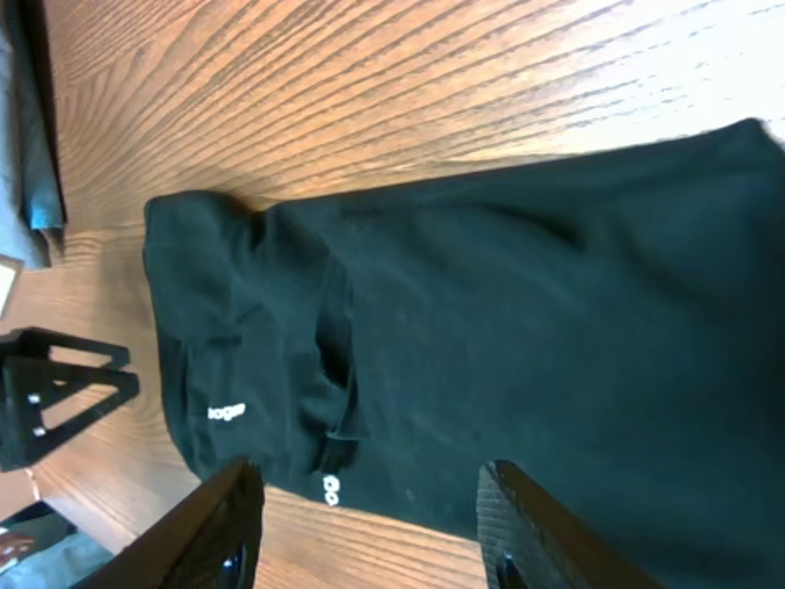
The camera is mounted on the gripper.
Query: Where does the dark fabric at (545,316) sit, left or right, with respect to the gripper?
A: right
B: left
Result: A
Query: If the end effector travels 20 cm straight along where it's pointed, does it stop short of the dark fabric at (545,316)?
A: No
B: Yes
Result: A
